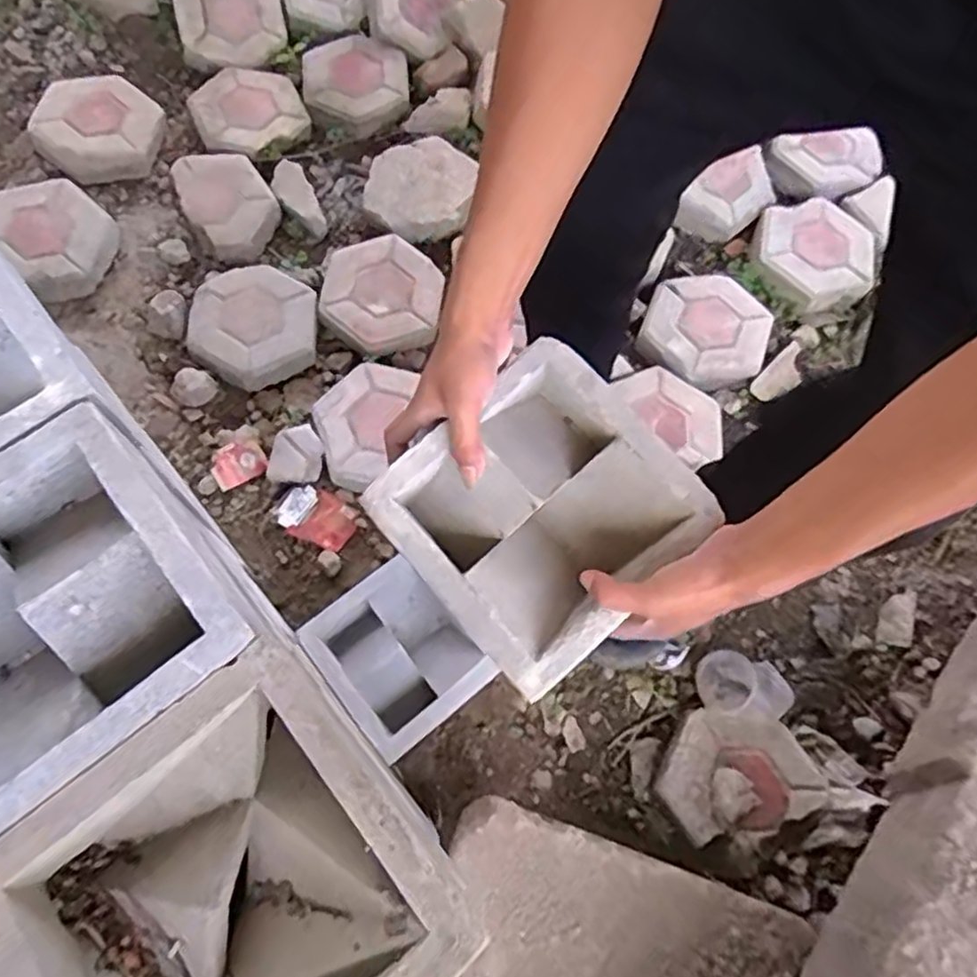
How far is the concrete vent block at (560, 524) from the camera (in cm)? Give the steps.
Edges: (448, 614), (648, 424)
Real span ≈ 21.7 cm
Span in pixels = √((648 − 448)² + (614 − 424)²) = 276 px
Focal length ≈ 700 px
Depth = focal length × real span ÷ span in pixels = 700 × 21.7 ÷ 276 = 55.0 cm
